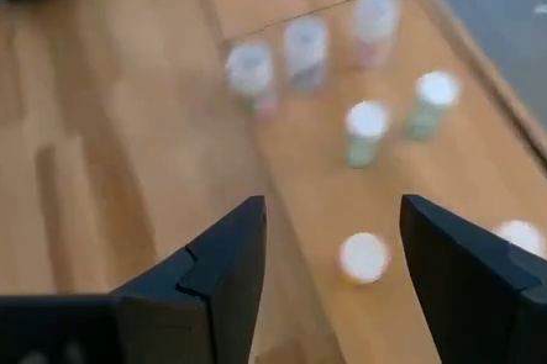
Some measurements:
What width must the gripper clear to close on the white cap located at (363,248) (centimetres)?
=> 2.8 centimetres
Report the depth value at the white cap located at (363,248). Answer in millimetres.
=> 231 millimetres
